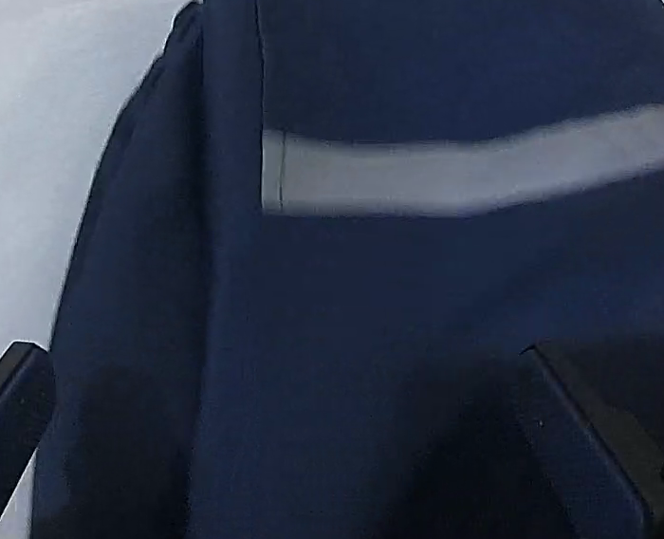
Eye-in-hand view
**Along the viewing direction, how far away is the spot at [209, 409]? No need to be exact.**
approx. 13cm

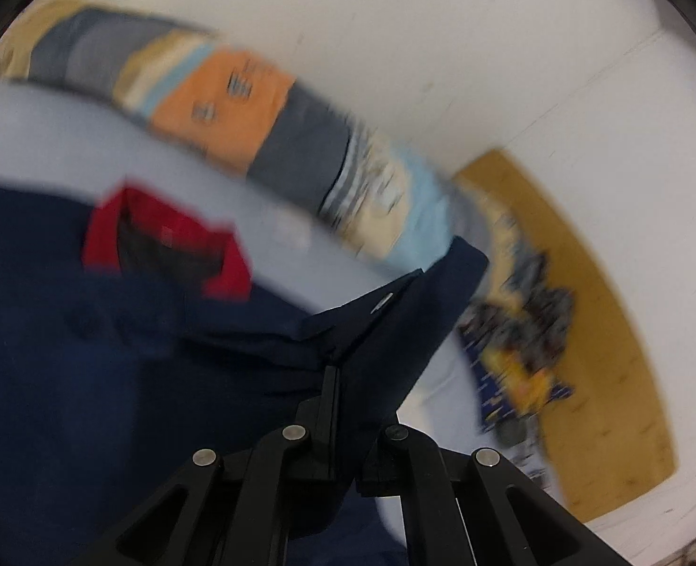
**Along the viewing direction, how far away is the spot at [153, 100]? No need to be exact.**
approx. 27cm

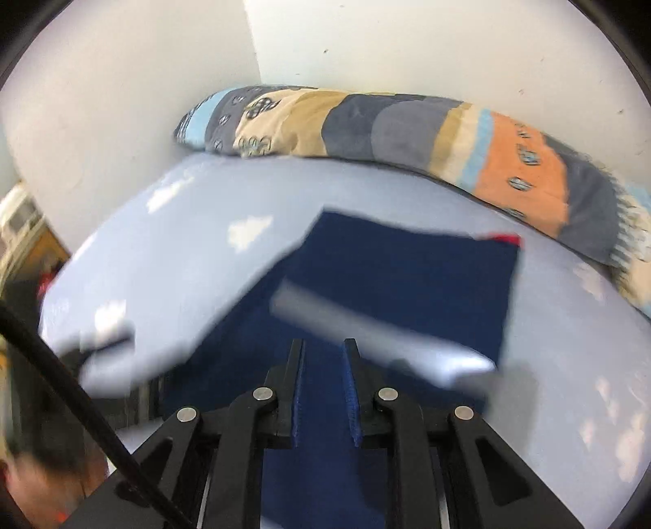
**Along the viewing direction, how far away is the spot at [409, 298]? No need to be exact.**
approx. 21cm

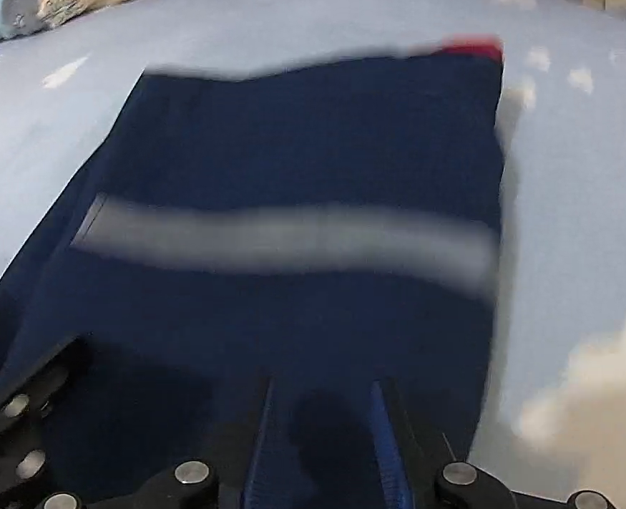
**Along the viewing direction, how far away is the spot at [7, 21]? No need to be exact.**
approx. 70cm

